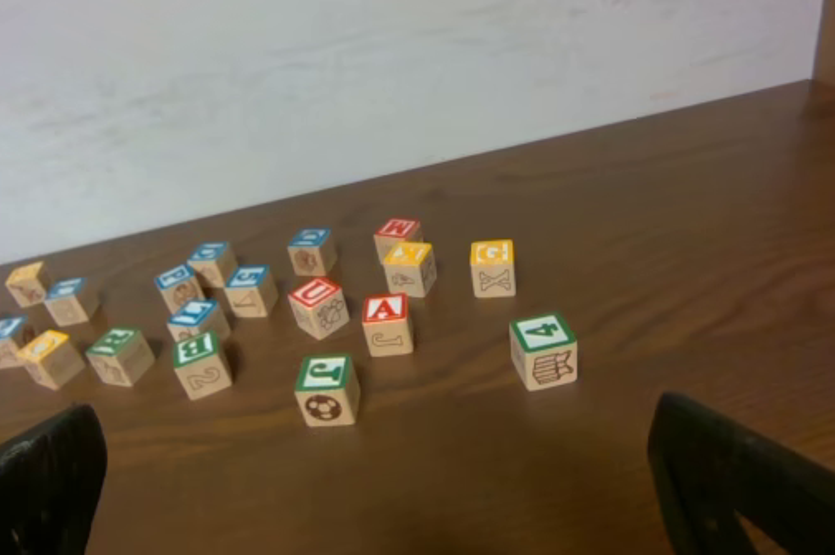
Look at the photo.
I need to center on the block at pixel [543, 337]. Shift left or right?

right

The cube at pixel [200, 365] within 500 millimetres of the fingers' ends? Answer yes or no.

yes

How far in front of the end effector tip, along its axis, is the block at pixel [543, 337]? [millimeters] A rough figure will do.

about 187 millimetres

